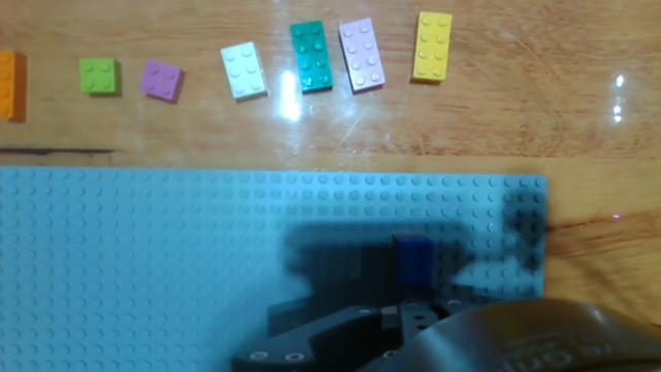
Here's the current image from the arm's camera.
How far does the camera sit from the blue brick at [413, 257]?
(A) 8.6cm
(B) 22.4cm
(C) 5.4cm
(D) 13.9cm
(B)
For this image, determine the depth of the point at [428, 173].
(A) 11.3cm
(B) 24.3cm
(B)
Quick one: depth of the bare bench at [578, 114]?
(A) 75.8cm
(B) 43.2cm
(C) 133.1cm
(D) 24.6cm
(D)
